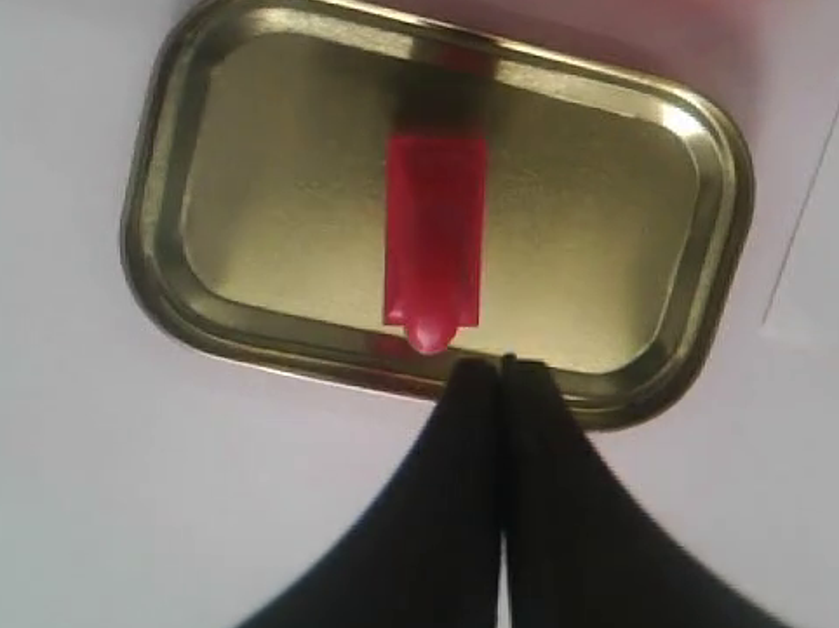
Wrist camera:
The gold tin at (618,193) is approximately 3.4 inches in width.
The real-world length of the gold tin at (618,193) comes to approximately 5.4 inches.
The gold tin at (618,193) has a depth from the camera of 8.0 inches.
